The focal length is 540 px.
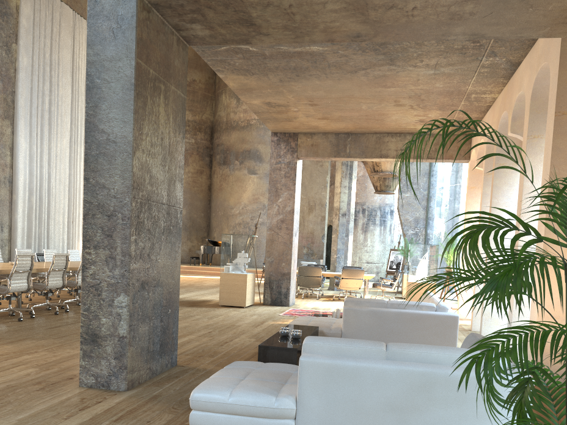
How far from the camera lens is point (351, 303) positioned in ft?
21.3

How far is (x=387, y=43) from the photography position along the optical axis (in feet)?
22.8

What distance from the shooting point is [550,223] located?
5.49 meters

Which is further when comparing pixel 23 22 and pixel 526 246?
pixel 23 22

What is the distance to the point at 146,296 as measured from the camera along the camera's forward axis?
477 cm

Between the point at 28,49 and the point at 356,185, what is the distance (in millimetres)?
14396

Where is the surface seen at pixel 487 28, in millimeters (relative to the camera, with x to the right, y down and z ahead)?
(1765, -1570, 4915)

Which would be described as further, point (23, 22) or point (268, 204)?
point (23, 22)

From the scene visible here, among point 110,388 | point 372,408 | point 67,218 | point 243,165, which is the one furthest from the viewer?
point 243,165

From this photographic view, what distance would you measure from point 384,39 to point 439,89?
367 centimetres

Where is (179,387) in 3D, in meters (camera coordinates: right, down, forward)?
(-0.92, 1.54, 4.60)

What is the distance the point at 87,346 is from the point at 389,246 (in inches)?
850

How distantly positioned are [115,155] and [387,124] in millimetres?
7411

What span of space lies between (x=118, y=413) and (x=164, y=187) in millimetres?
2168

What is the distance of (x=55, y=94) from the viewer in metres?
17.5

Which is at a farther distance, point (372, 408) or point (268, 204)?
point (268, 204)

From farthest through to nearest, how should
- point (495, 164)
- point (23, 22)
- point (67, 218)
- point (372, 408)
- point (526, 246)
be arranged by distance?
point (67, 218) > point (23, 22) > point (495, 164) > point (372, 408) > point (526, 246)

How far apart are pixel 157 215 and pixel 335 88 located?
15.7ft

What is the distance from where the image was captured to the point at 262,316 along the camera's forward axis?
10007mm

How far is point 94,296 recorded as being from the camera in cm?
450

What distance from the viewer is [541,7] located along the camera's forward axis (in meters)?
4.49

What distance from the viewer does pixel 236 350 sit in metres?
6.43

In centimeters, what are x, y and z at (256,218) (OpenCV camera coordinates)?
(-131, 29, 2609)
